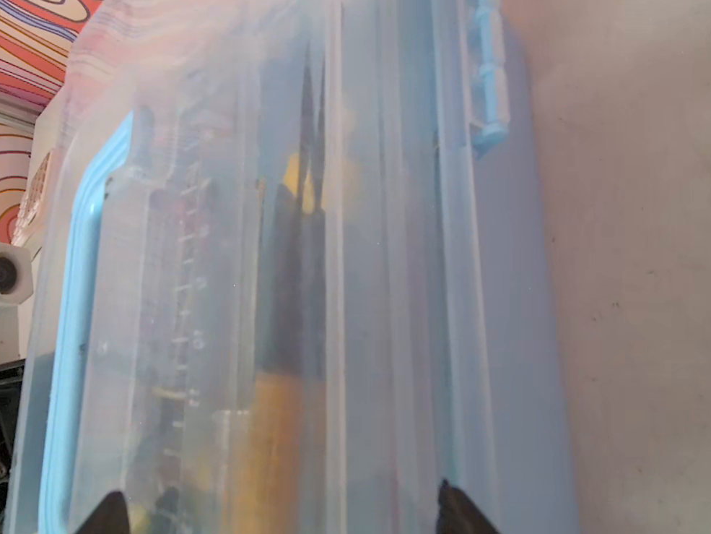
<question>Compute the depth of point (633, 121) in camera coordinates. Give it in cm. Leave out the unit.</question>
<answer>17.1</answer>
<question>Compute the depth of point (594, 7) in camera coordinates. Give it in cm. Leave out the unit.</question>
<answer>18.3</answer>
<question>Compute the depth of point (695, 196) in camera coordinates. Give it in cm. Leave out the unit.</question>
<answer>15.9</answer>
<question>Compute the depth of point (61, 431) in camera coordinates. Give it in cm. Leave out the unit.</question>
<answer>16.0</answer>
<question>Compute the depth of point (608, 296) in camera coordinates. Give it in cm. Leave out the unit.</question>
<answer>16.9</answer>
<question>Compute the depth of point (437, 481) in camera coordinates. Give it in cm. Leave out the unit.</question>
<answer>12.2</answer>
